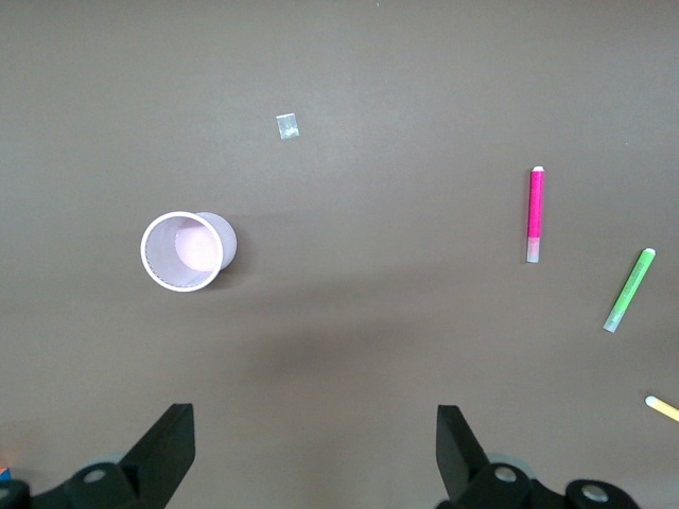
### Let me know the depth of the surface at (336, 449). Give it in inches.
23.8 inches

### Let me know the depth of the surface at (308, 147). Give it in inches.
21.0 inches

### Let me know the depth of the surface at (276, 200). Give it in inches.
21.4 inches

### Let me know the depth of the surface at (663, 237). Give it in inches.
22.8 inches

